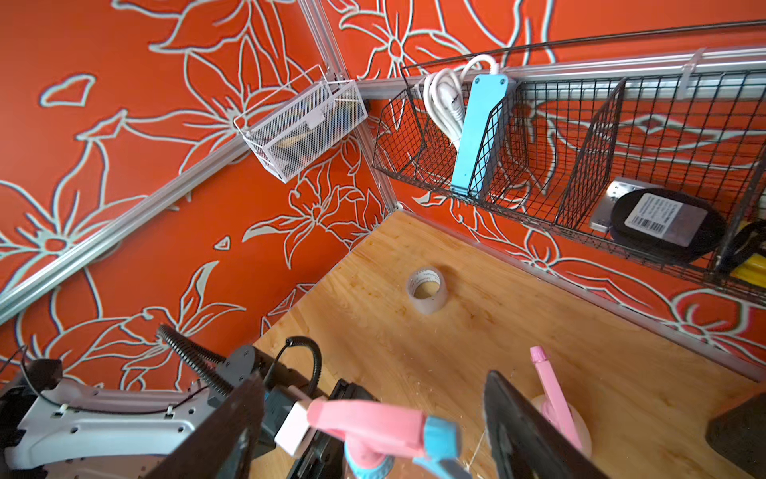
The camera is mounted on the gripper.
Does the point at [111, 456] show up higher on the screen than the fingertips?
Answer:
no
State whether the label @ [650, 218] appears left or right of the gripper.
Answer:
right
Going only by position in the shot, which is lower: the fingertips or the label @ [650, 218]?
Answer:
the fingertips
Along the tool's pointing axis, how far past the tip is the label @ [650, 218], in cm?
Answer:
around 19.0 cm
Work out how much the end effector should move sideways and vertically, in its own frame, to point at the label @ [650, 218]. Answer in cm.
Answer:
27.9 cm right, 2.1 cm down
